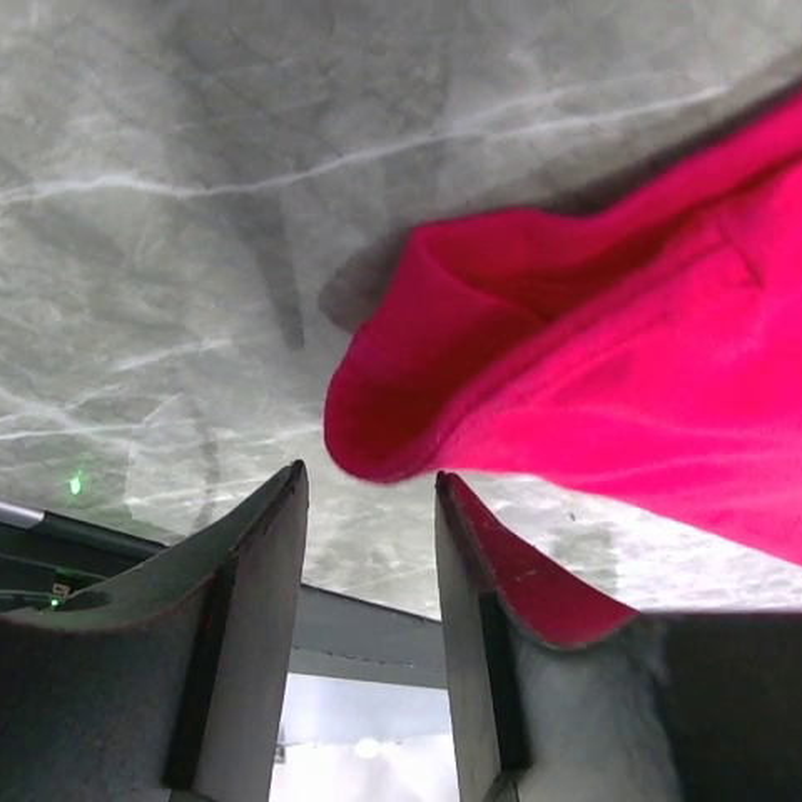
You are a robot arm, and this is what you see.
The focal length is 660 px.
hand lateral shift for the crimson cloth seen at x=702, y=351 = 6.7 cm to the right.
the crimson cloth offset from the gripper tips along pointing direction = 1.0 cm.
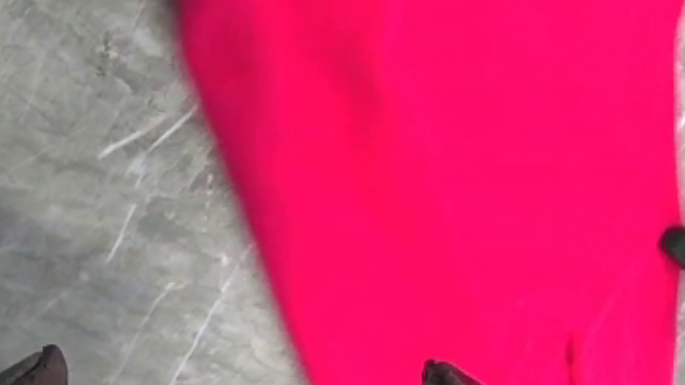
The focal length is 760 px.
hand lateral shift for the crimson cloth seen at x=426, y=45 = 6.0 cm to the right.
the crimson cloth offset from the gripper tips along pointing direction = 16.4 cm.
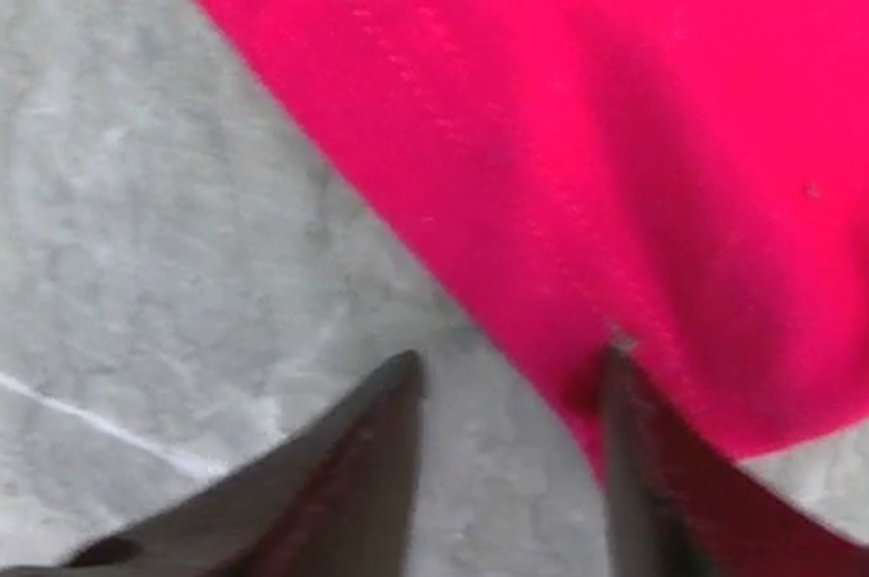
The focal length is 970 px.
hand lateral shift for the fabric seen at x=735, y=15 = 3.1 cm to the right.
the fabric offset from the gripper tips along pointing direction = 2.3 cm.
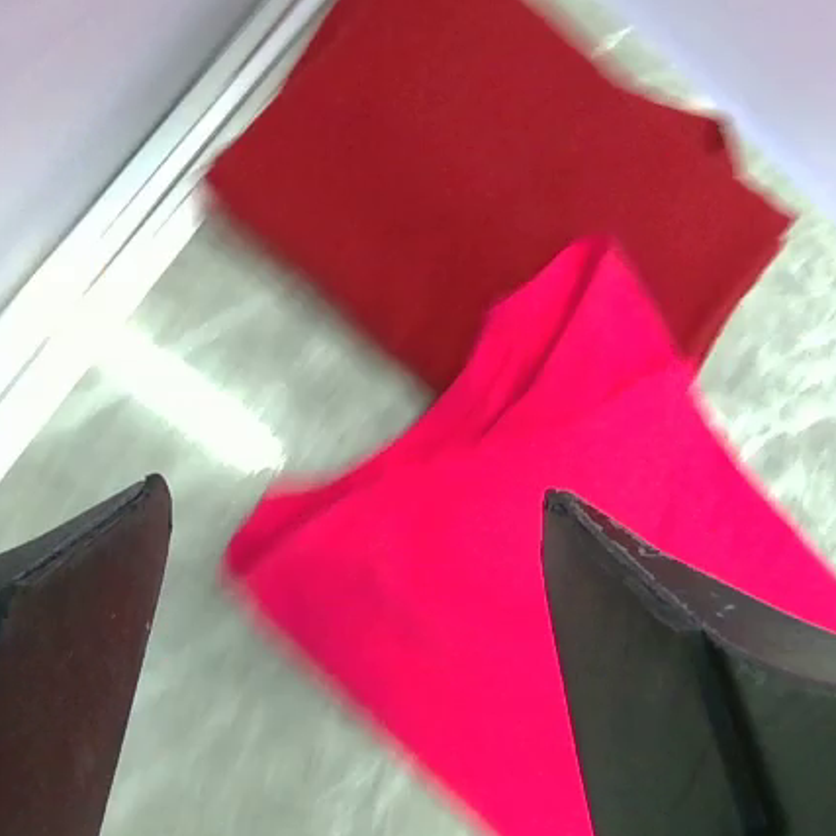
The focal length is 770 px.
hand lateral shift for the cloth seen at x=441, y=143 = 3.1 cm to the right.
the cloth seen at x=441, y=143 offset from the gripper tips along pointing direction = 27.1 cm.
